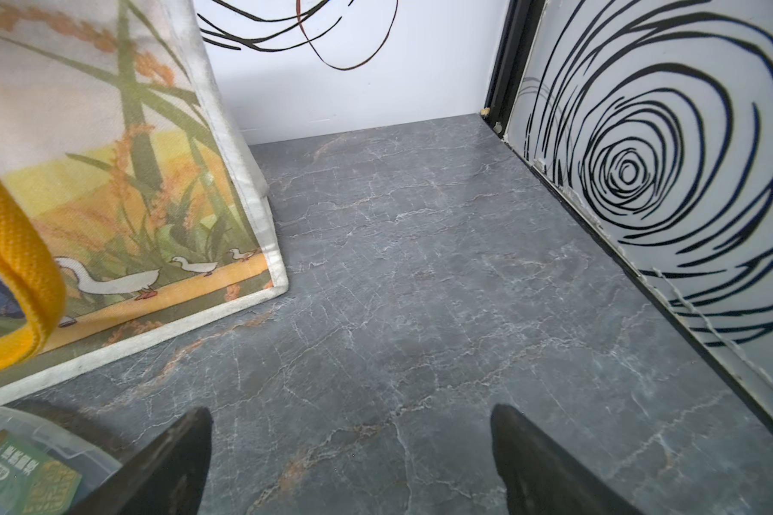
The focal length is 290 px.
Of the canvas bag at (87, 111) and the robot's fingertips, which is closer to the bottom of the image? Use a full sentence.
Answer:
The robot's fingertips are nearer the bottom of the image than the canvas bag at (87, 111).
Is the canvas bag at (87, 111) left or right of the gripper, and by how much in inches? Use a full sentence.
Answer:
The lateral move that lines the hand up with the canvas bag at (87, 111) is 4.9 inches to the left.
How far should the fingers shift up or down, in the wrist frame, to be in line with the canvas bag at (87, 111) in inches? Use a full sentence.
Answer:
The vertical component of the canvas bag at (87, 111)'s offset from the gripper axis, in the wrist image, is 3.3 inches up.
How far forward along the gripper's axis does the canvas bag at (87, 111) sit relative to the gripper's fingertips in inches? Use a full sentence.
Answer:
Looking down the gripper's axis, the fingertips are behind the canvas bag at (87, 111) by 3.3 inches.
